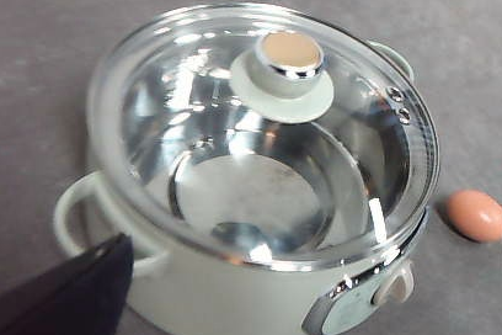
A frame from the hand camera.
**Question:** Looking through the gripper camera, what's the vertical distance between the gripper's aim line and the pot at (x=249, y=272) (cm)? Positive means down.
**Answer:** +10.8

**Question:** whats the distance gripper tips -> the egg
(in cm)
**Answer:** 41.2

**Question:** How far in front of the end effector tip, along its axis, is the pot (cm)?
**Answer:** 15.0

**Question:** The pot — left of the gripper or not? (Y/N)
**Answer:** Y.

